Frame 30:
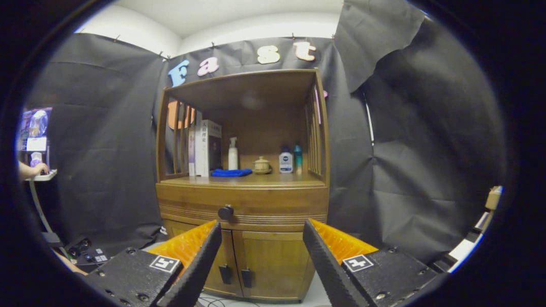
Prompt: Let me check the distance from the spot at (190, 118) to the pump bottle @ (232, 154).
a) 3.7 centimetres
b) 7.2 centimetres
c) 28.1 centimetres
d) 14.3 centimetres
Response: c

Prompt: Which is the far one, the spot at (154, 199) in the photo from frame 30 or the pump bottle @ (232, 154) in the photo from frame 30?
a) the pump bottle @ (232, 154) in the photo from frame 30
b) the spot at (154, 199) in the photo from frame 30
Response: b

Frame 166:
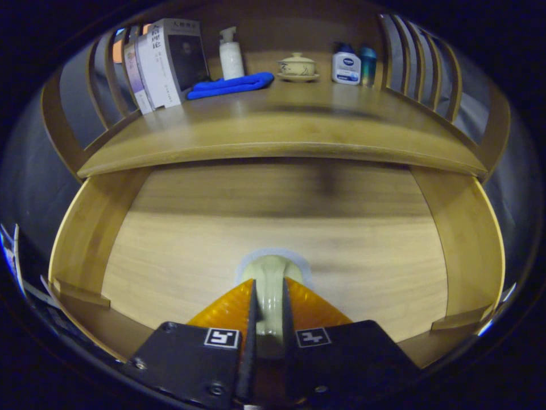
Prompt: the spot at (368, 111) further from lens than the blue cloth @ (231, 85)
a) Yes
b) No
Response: b

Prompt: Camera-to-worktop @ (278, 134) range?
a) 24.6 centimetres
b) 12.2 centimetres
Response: b

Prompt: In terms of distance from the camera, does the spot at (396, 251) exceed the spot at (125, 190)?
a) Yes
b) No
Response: b

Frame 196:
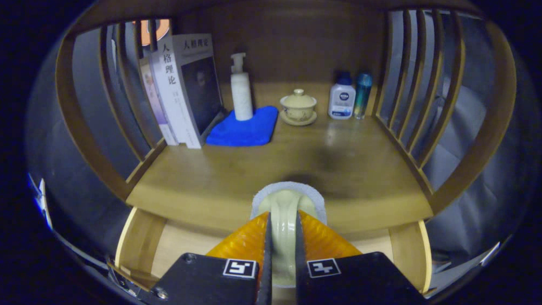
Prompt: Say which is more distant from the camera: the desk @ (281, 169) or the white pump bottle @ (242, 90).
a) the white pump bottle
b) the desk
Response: a

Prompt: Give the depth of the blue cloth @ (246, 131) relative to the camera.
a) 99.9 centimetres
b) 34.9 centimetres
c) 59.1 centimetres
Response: b

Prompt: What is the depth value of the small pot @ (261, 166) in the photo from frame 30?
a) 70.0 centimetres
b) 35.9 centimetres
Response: a

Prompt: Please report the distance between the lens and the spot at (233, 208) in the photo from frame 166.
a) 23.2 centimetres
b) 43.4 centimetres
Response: a

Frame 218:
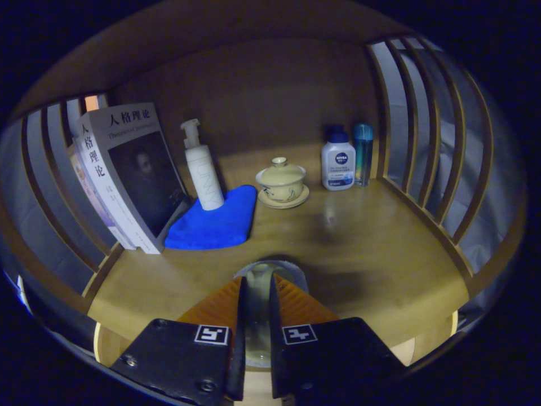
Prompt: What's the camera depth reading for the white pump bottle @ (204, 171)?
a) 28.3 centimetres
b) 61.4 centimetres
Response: a

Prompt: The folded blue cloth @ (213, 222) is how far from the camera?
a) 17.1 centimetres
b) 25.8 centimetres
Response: b

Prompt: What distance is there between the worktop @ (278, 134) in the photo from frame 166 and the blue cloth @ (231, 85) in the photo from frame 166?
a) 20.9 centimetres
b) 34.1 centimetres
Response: a

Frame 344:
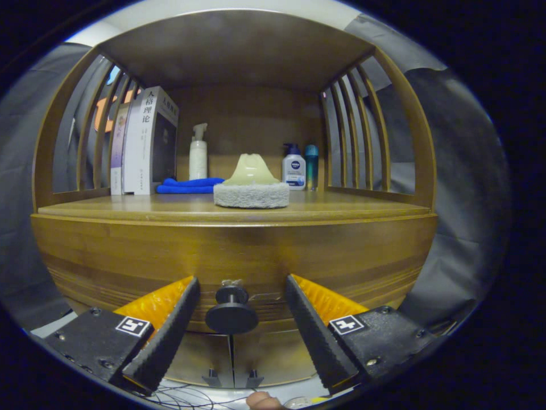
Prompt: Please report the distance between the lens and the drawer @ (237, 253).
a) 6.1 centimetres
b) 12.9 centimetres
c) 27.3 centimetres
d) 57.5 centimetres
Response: b

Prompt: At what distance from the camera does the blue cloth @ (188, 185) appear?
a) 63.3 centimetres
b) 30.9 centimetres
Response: b

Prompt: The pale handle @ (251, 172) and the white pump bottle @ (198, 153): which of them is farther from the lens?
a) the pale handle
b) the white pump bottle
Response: b

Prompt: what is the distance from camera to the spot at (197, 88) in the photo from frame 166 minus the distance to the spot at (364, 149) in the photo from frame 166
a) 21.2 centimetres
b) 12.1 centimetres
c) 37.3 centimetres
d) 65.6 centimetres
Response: b

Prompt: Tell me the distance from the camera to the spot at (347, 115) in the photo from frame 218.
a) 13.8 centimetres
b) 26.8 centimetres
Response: b

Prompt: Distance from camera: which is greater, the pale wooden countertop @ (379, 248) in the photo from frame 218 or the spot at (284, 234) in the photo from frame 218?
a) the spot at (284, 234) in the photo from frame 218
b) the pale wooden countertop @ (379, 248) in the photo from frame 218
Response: a

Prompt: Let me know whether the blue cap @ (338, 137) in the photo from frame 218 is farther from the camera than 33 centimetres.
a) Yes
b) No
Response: b

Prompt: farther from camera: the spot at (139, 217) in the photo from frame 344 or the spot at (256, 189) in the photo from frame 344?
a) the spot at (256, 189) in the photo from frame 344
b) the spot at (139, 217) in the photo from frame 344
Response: a

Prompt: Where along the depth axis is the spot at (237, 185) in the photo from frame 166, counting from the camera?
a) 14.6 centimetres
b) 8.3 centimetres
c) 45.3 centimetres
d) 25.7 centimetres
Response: d

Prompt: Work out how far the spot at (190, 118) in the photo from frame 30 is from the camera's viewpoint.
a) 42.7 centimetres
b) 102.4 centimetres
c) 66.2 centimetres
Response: c

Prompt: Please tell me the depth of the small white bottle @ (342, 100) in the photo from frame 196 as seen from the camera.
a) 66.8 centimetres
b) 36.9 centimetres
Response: b

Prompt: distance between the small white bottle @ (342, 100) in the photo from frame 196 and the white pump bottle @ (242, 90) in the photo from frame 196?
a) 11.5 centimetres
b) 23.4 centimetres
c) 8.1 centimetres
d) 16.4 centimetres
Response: b

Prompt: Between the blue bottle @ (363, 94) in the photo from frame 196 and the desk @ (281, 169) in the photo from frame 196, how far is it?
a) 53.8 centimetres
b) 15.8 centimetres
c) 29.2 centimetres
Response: c

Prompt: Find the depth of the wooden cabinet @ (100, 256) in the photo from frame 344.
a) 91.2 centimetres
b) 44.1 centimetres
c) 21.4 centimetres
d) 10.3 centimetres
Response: d

